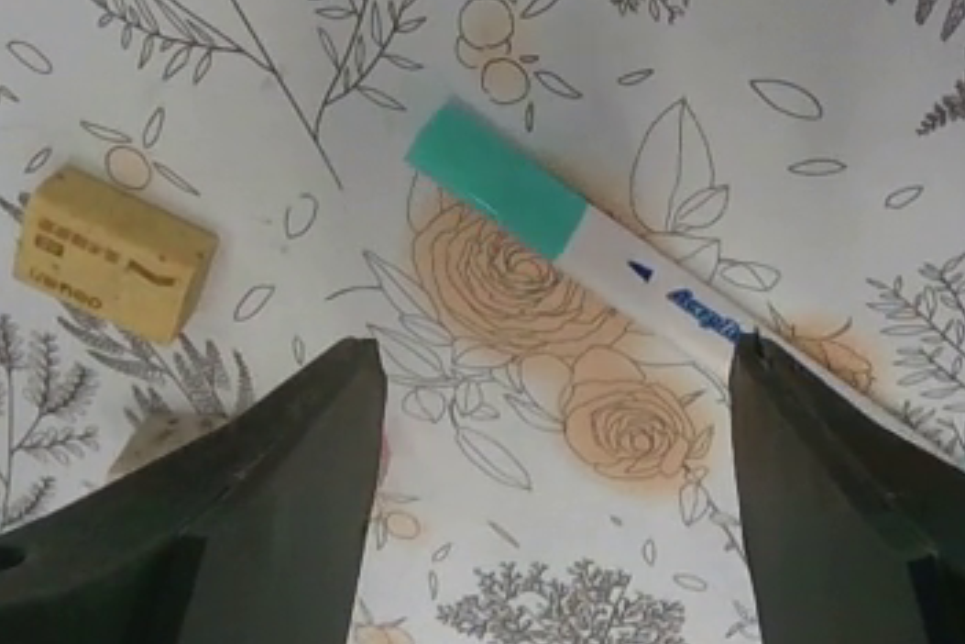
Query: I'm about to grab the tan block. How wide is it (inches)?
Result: 0.9
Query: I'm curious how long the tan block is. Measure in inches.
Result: 1.3
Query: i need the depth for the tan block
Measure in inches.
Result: 7.7
